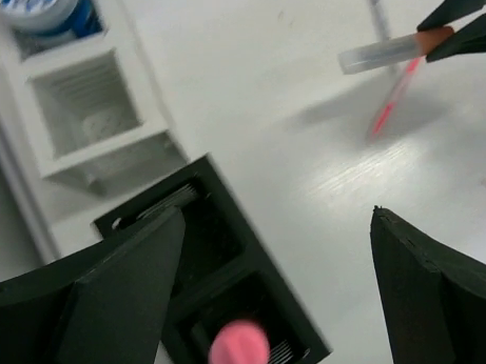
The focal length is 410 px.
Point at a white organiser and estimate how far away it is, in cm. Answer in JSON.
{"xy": [96, 124], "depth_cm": 44.6}
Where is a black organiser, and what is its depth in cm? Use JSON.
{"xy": [228, 278], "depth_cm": 32.1}
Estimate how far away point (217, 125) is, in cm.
48.1
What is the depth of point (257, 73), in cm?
49.6
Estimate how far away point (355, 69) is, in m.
0.39
